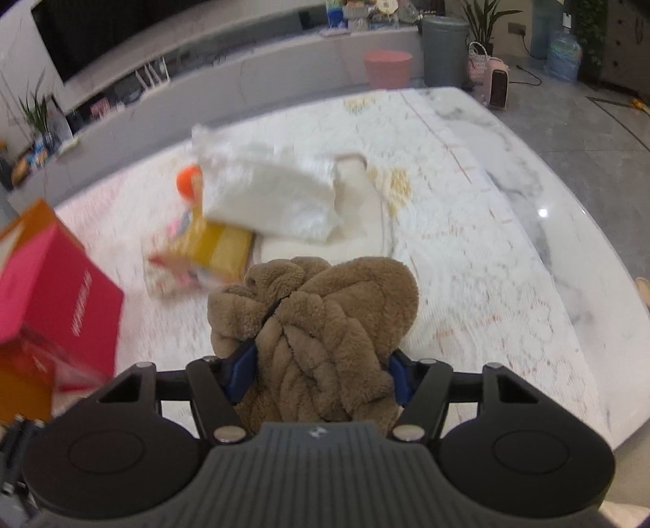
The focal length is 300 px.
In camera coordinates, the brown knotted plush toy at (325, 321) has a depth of 4.2 inches.
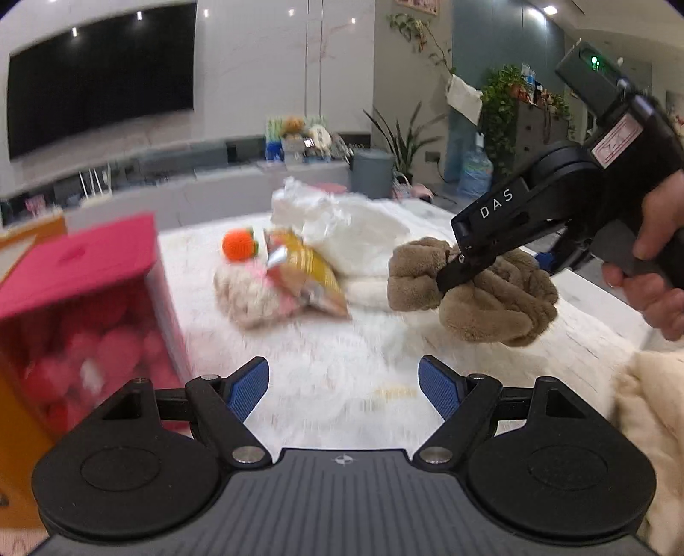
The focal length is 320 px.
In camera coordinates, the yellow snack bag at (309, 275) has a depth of 11.3 inches.
